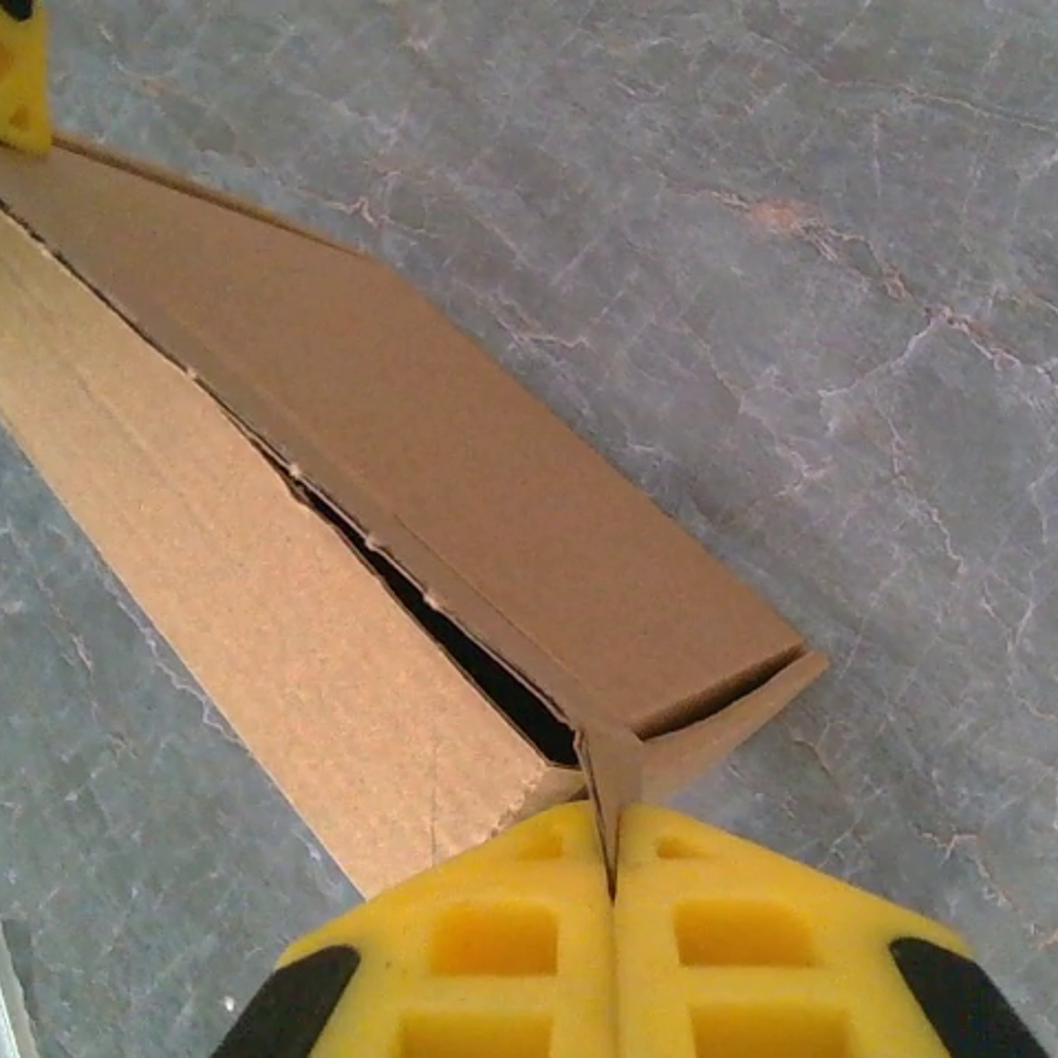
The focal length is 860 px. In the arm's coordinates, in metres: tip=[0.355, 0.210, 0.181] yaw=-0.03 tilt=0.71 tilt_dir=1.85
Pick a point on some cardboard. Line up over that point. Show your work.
Cardboard: at (256, 417)
Going straight down, the gripper lands at: (758, 760)
Offset right in the image ≈ -0.060 m
Offset up in the image ≈ 0.058 m
Image right, in the arm's axes = (cos(yaw), sin(yaw)) = (cos(-0.03), sin(-0.03)) = (1.000, -0.030)
Image up, in the arm's axes = (-sin(yaw), cos(yaw)) = (0.030, 1.000)
Move = offset right × image right + offset up × image up = -0.060 × (1.000, -0.030) + 0.058 × (0.030, 1.000) = (-0.058, 0.060) m
Target = tip + move = (0.355, 0.210) + (-0.058, 0.060) = (0.297, 0.270) m
Distance to move = √((-0.058)² + 0.060²) = 0.083 m
Lined up already (within 0.02 m)? 0.083 ≥ 0.02, so no
